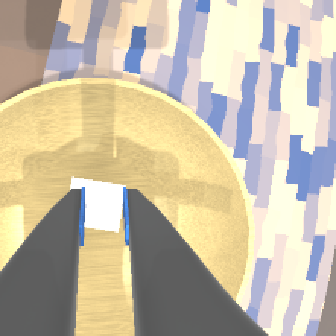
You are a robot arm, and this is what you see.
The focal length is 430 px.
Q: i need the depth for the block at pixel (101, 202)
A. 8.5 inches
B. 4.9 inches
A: A
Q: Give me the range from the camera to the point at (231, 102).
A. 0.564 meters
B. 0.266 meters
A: B
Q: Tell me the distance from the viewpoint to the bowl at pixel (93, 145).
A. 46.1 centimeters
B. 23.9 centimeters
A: B
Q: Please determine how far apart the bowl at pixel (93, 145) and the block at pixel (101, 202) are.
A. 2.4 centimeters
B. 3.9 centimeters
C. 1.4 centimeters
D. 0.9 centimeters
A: B
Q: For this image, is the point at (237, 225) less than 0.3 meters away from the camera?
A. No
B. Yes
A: B
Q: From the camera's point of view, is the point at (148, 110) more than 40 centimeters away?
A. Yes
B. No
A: B
